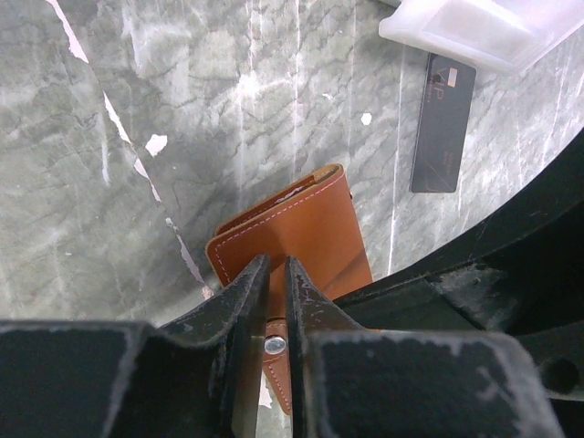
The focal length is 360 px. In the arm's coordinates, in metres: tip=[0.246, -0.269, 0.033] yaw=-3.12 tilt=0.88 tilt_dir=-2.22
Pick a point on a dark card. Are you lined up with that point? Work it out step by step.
Dark card: at (451, 78)
Spot straight below the gripper: (281, 260)
Error right in the picture ≈ 0.143 m
Error up in the picture ≈ 0.091 m
Picture right, in the arm's axes = (cos(yaw), sin(yaw)) = (cos(-3.12), sin(-3.12)) = (-1.000, -0.022)
Picture up, in the arm's axes = (-sin(yaw), cos(yaw)) = (0.022, -1.000)
Move = error right * picture right + error up * picture up = 0.143 * (-1.000, -0.022) + 0.091 * (0.022, -1.000) = (-0.141, -0.094) m
New position = tip + move = (0.246, -0.269) + (-0.141, -0.094) = (0.105, -0.363) m
Distance to move = sqrt((-0.141)^2 + (-0.094)^2) = 0.169 m
Lined up (within 0.02 m)? 0.169 >= 0.02, so no
